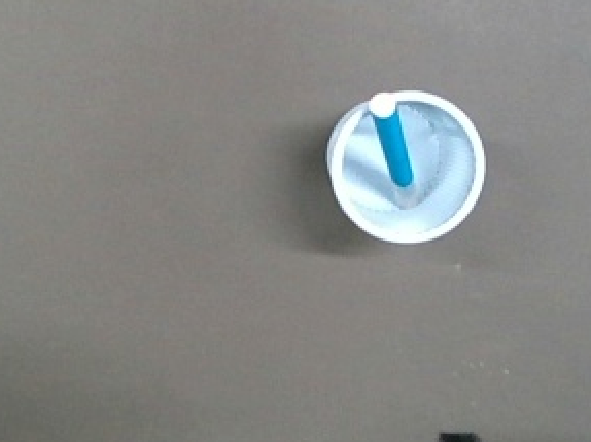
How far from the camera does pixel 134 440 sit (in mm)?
588

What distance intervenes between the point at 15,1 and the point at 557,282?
432 mm

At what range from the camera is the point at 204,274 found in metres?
0.572

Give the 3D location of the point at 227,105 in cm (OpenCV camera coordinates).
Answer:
(-4.8, -8.1, 55.5)

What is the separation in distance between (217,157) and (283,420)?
19.9cm

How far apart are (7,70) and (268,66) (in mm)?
184

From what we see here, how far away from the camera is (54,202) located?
21.97 inches

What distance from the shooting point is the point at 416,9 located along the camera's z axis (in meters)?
0.552

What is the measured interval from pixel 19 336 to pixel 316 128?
0.262m

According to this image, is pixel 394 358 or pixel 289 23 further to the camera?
pixel 394 358

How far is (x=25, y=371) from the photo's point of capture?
0.575 m

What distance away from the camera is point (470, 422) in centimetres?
59.9

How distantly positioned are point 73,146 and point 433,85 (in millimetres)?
257

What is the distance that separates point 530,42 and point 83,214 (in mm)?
336

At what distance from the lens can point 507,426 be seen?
60.1 cm

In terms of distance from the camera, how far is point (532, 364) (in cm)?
59.5

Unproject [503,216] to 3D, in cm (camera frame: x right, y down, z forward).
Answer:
(14.7, -0.4, 57.7)

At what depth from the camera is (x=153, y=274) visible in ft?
1.870

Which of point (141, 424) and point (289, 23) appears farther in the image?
point (141, 424)

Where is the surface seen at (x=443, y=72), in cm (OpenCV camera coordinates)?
(10.3, -10.4, 56.0)
